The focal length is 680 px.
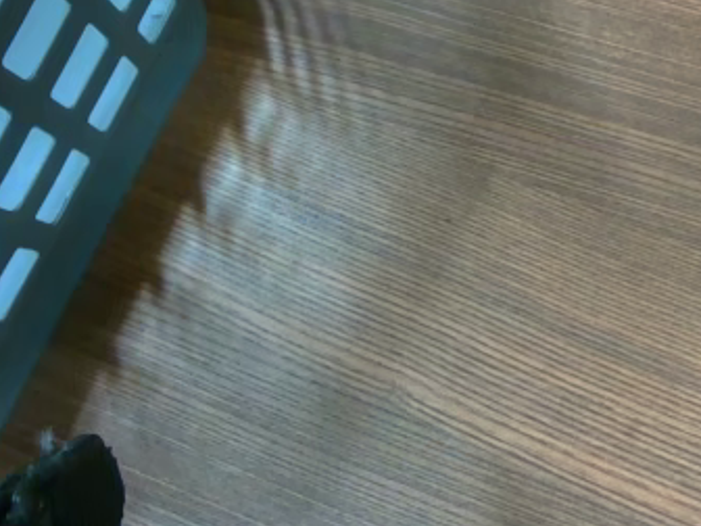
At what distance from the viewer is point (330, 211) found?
0.932 ft

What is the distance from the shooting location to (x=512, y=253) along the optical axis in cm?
26.1

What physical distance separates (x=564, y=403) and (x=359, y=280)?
0.093 m

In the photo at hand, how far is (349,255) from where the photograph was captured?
0.912 feet

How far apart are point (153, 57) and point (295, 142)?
2.45 inches

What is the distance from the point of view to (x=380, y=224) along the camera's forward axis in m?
0.277

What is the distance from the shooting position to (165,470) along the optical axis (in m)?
0.280

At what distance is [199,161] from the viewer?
30.4 centimetres

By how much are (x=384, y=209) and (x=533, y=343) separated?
0.263 feet

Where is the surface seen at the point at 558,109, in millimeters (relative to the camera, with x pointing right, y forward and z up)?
(85, 267, 63)

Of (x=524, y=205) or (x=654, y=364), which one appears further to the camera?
(x=524, y=205)

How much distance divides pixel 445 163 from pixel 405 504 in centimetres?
13.2

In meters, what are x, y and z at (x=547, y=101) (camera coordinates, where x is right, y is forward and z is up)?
(0.081, 0.269, 0.067)

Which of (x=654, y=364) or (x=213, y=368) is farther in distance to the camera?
(x=213, y=368)

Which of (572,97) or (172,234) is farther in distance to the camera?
(172,234)

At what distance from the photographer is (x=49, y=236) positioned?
0.260 metres

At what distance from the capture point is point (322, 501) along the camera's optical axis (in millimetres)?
262

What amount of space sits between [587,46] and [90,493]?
25.0cm

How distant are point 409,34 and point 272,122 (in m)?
0.070

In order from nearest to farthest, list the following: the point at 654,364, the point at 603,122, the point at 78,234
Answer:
the point at 654,364, the point at 603,122, the point at 78,234

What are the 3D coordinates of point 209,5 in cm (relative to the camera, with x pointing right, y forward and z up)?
(-6.3, 31.9, 11.7)

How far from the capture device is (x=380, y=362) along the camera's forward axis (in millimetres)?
266

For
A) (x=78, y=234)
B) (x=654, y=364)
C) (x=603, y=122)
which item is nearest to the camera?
(x=654, y=364)
